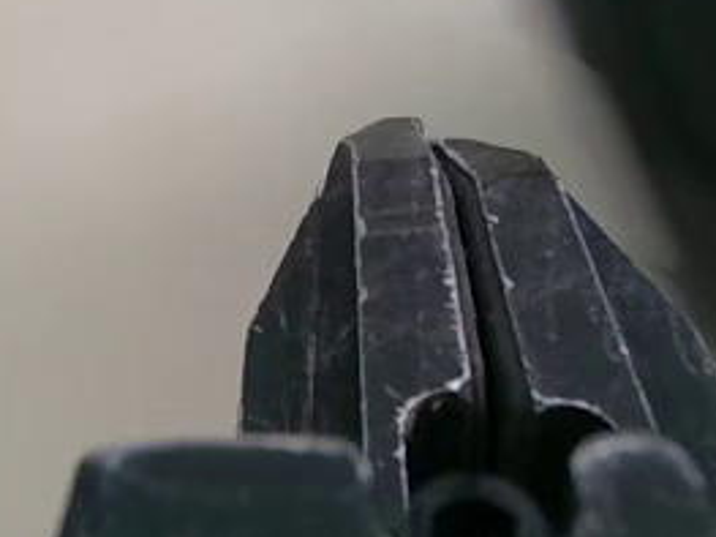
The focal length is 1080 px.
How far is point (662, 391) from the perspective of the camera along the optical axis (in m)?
0.067

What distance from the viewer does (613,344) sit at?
6.9 cm

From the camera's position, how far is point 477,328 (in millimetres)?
71

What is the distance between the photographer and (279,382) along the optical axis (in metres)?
0.070

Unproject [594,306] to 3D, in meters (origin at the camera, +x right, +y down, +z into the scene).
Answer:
(0.016, 0.002, 0.072)

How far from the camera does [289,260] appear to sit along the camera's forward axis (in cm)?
7.8

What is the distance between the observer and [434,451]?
6.5 centimetres

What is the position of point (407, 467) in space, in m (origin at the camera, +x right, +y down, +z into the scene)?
(0.003, 0.011, 0.063)

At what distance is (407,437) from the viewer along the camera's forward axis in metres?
0.063

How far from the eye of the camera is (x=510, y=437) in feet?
0.219

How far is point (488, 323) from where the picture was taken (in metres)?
0.071

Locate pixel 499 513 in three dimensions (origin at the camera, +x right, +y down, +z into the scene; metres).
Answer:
(0.008, 0.014, 0.062)
